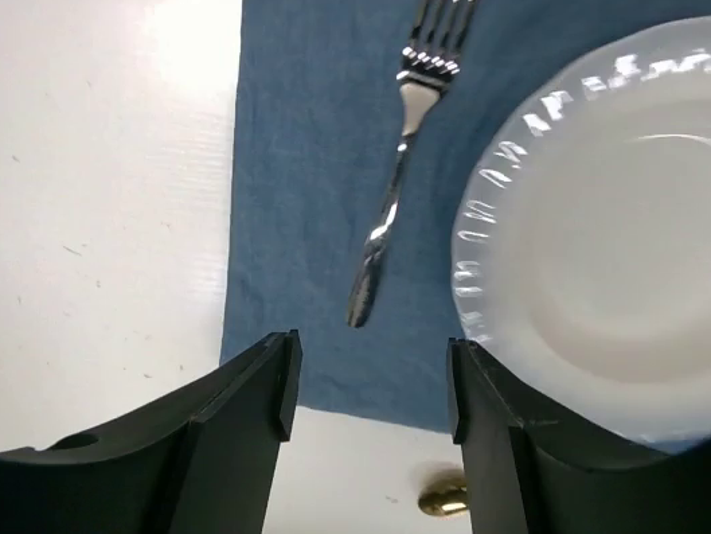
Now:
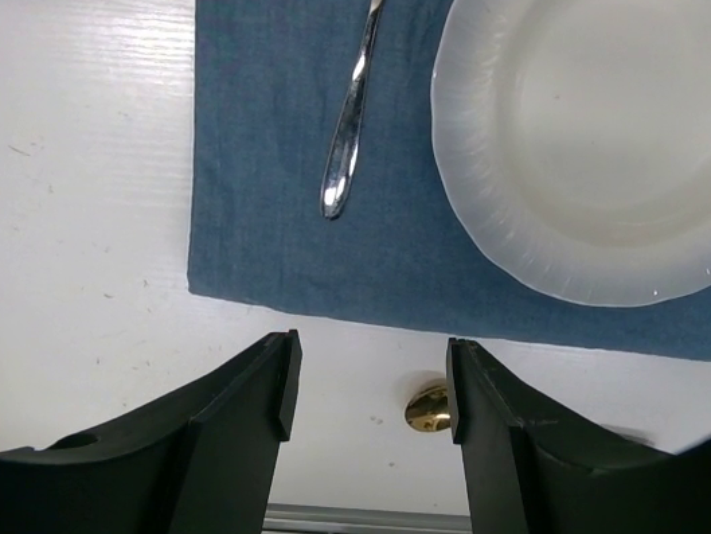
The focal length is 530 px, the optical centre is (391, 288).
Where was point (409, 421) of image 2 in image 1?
[421, 507]
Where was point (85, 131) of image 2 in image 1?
[130, 238]
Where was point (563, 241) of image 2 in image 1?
[579, 374]
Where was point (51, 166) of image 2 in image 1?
[100, 266]
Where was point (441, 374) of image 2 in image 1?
[455, 466]
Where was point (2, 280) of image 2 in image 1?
[55, 357]
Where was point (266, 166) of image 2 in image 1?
[296, 279]
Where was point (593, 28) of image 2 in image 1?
[623, 174]
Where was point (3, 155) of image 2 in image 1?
[58, 254]
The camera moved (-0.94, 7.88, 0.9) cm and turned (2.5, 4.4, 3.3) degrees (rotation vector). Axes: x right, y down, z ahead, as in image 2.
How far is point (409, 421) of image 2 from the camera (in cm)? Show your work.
Match in image 1: (421, 507)
Lens distortion: small
Corrected for the turn = (421, 507) rotated by (-2.5, -4.4, -3.3) degrees = (394, 533)
Shift in y = 533 - 421 = 112 px
Pixels from centre = 533 - 288 = 245 px
Depth = (focal length * move down - pixels from centre * move ahead) / shift = (530 * 7.88 - 245 * 0.9) / 112 = (4176.4 - 220.5) / 112 = 3955.9 / 112 = 35.3 cm
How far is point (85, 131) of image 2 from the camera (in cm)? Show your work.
Match in image 1: (130, 238)
Lens distortion: small
Corrected for the turn = (130, 238) rotated by (-2.5, -4.4, -3.3) degrees = (76, 277)
Shift in y = 277 - 131 = 146 px
Pixels from centre = 277 - 288 = -11 px
Depth = (focal length * move down - pixels from centre * move ahead) / shift = (530 * 7.88 - (-11) * 0.9) / 146 = (4176.4 - (-9.9)) / 146 = 4186.3 / 146 = 28.7 cm
